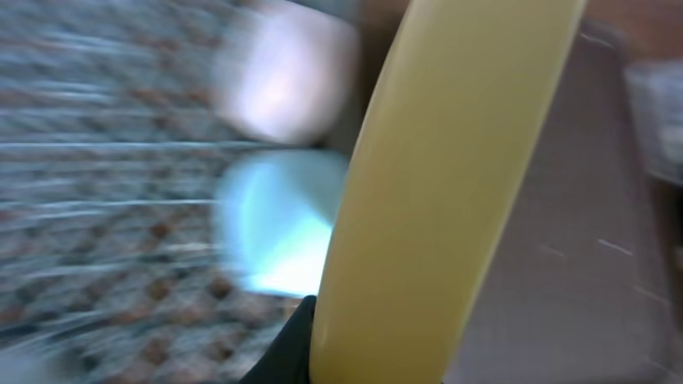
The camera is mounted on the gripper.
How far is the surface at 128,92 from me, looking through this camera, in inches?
13.5 in
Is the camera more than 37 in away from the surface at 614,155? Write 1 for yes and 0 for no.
0
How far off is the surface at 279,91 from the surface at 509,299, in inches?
12.2 in
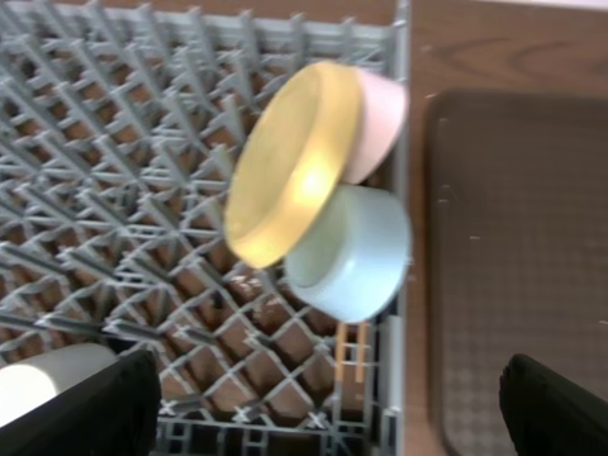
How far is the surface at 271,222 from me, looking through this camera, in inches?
11.2 in
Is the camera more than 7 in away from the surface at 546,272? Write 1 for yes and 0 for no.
1
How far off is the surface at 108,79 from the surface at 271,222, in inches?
12.3 in
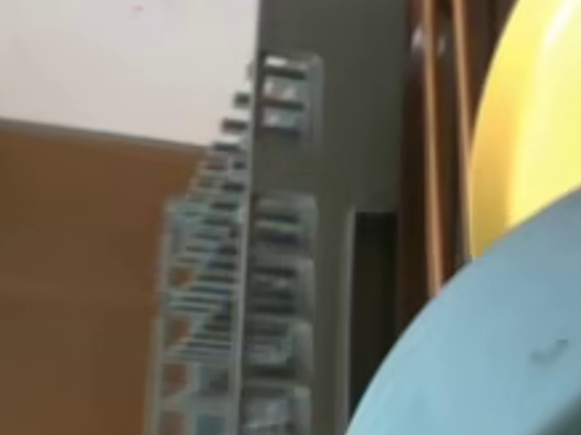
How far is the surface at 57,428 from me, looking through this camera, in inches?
42.5 in
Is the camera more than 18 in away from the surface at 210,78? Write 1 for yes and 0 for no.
1
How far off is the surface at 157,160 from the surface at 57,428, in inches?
15.1 in
